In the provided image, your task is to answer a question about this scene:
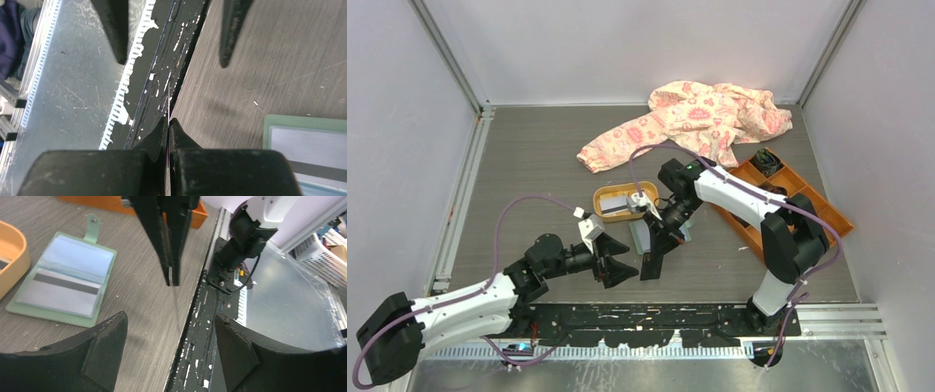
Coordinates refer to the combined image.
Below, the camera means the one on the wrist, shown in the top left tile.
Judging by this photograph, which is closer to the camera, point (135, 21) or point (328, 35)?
point (328, 35)

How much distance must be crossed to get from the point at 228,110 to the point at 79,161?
239 millimetres

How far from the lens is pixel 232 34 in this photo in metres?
0.111

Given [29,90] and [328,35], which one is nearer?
[328,35]

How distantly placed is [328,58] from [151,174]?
249 mm

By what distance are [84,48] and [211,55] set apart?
326 mm

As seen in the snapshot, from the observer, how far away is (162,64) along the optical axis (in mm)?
315

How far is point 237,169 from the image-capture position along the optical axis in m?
0.032

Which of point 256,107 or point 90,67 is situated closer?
point 256,107

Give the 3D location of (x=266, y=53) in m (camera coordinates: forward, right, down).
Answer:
(0.233, 0.126, -0.062)

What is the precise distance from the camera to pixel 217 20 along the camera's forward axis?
273 millimetres

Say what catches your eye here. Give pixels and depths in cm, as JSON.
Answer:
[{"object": "holder", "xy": [305, 121], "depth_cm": 20.1}]

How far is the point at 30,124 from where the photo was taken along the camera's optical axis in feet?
1.751

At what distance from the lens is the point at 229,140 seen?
0.245 meters

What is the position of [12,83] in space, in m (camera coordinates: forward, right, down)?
(0.746, -0.680, -0.073)

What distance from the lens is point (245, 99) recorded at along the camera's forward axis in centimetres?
24.0

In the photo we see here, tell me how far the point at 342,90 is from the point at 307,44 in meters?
0.064

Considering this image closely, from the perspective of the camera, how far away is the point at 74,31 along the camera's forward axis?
0.464 m
